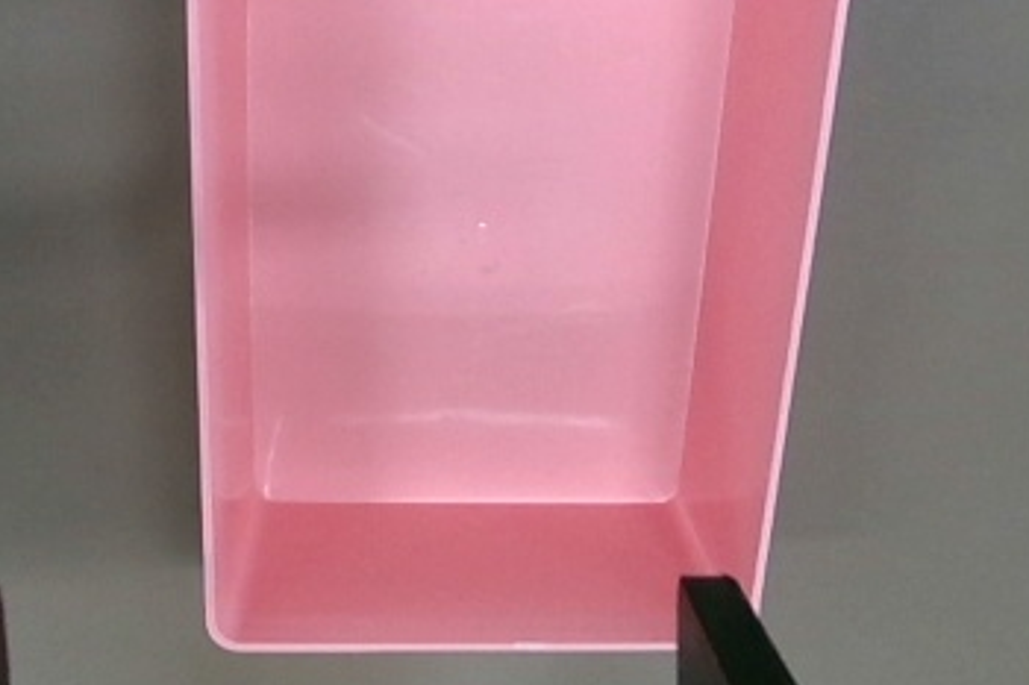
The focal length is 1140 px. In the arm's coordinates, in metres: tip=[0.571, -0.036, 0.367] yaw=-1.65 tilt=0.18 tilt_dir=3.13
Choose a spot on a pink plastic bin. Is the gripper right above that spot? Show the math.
Pink plastic bin: at (513, 136)
Spot straight below the gripper: (376, 78)
Offset right in the image ≈ 0.062 m
Offset up in the image ≈ -0.028 m
Image right, in the arm's axes = (cos(yaw), sin(yaw)) = (cos(-1.65), sin(-1.65)) = (-0.079, -0.997)
Image up, in the arm's axes = (-sin(yaw), cos(yaw)) = (0.997, -0.079)
Move = offset right × image right + offset up × image up = 0.062 × (-0.079, -0.997) + (-0.028) × (0.997, -0.079) = (-0.033, -0.060) m
Goal = tip + move = (0.571, -0.036) + (-0.033, -0.060) = (0.538, -0.096) m
Distance to move = √((-0.033)² + (-0.060)²) = 0.068 m
Lined up (within 0.02 m)? 0.068 ≥ 0.02, so no
